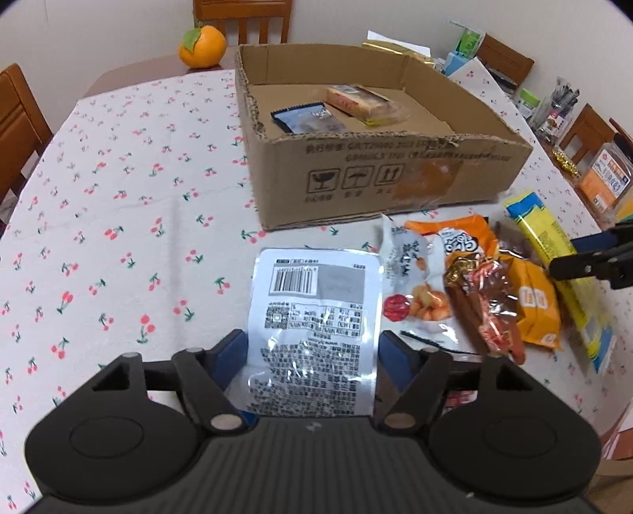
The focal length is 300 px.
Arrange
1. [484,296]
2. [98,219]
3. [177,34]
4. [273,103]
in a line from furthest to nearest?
[177,34], [273,103], [98,219], [484,296]

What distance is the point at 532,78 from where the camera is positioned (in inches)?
33.70

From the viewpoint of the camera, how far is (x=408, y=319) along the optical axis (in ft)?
0.550

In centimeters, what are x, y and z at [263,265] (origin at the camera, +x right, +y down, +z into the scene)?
(-2.9, 0.0, 17.1)

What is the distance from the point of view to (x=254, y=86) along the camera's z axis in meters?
0.318

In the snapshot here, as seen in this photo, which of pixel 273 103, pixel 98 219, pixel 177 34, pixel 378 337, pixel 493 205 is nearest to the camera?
pixel 378 337

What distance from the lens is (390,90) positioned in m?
0.370

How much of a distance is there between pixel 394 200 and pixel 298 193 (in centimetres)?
7.8

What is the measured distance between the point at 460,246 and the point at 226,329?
0.177 metres

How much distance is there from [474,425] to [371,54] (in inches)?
16.80

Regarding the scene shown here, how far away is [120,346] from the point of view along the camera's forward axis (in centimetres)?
14.5

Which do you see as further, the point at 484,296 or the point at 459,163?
the point at 459,163

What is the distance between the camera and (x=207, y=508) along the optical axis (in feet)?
0.111

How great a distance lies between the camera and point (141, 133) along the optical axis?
0.262 metres

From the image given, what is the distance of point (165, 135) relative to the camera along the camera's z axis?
0.260 metres

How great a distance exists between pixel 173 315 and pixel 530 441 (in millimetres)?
178

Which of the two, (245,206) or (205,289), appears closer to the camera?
(205,289)

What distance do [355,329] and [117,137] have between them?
0.321 meters

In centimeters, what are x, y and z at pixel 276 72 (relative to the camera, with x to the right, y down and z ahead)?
(-4.6, -24.7, 31.7)

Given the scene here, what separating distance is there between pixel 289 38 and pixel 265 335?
129.3 centimetres

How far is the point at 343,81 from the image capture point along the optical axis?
351 mm

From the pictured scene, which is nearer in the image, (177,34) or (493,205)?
(493,205)

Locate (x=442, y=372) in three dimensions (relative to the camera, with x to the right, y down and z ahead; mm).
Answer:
(40, 33, 81)
